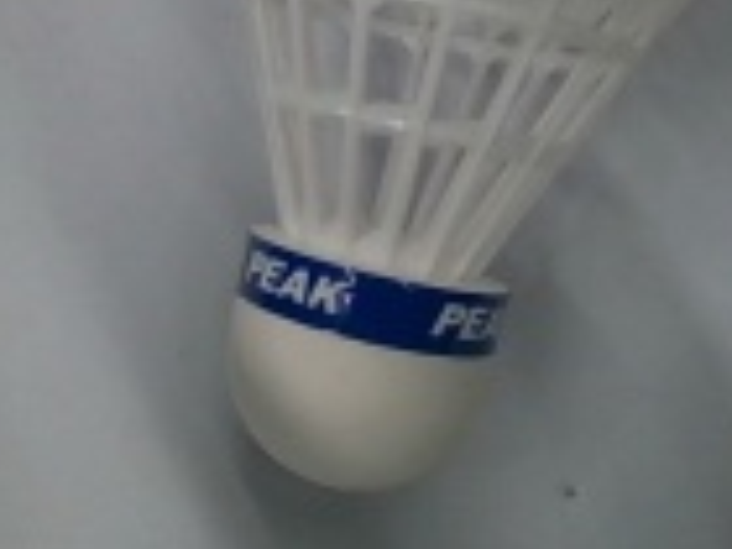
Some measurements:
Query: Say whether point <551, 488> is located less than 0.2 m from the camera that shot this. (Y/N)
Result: Y
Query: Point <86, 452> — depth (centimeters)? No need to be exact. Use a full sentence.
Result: The distance from the camera to point <86, 452> is 13 cm.
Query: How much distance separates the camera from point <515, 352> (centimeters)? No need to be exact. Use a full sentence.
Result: The range from the camera to point <515, 352> is 13 cm.
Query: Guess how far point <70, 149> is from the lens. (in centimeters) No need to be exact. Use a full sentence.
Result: In camera coordinates, point <70, 149> has a depth of 13 cm.
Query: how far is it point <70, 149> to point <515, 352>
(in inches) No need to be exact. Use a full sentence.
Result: The direct distance between point <70, 149> and point <515, 352> works out to 2 in.
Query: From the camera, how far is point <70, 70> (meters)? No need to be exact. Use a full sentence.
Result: Looking through the camera, point <70, 70> is about 0.14 m away.
